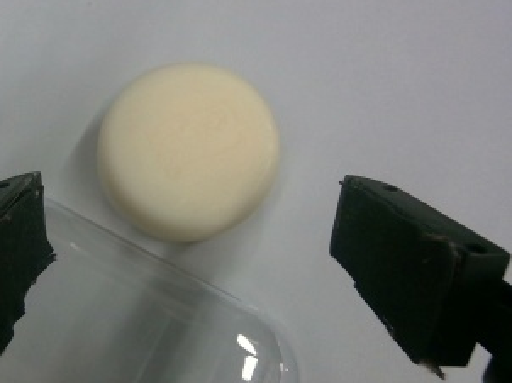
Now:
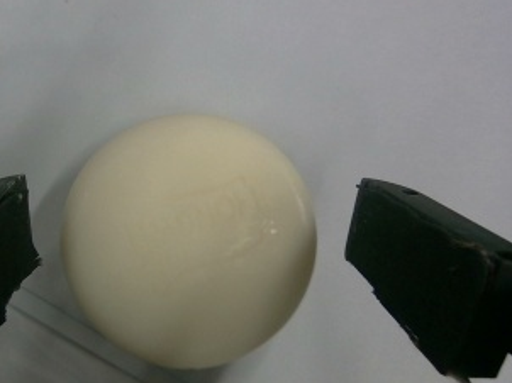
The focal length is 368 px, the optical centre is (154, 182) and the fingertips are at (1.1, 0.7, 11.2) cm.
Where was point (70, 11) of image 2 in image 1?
[92, 11]
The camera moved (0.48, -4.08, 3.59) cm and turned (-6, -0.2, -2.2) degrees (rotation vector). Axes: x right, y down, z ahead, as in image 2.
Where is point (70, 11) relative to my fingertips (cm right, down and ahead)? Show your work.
In image 1: (92, 11)
Lens distortion: small
Corrected for the turn = (92, 11) rotated by (6, 0.2, 2.2) degrees = (98, -41)
Disparity in y = -41 - 11 = -52 px
Pixels from centre = -41 - 182 = -223 px
Depth = (focal length * move down - pixels from centre * move ahead) / disparity = (368 * (-4.08) - (-223) * 3.59) / (-52) = (-1501.44 - (-800.57)) / (-52) = -700.87 / (-52) = 13.5 cm
Right of the camera = (x - centre x) * depth / focal length = (70 - 154) * 13.5 / 368 = -3.1 cm
Down from the camera = (y - centre y) * depth / focal length = (11 - 182) * 13.5 / 368 = -6.3 cm
From the fingertips = (right, down, depth) - fingertips = (-3.1, -6.3, 13.5) - (1.1, 0.7, 11.2) = (-4.2, -7.0, 2.3) cm
If I closed now, would that point be between the fingertips? no
